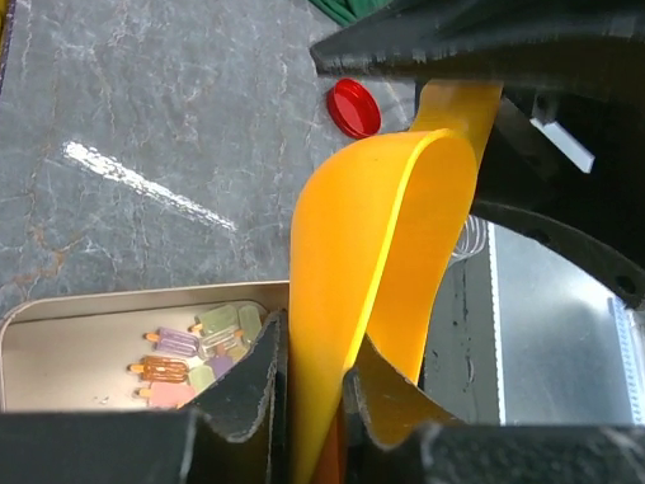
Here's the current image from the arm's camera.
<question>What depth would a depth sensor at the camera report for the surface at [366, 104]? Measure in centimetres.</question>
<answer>52.5</answer>
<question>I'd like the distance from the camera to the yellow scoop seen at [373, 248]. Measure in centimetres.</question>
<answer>10.8</answer>
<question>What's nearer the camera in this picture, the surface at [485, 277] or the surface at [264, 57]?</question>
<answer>surface at [264, 57]</answer>
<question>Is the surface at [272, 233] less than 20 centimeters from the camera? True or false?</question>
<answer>false</answer>
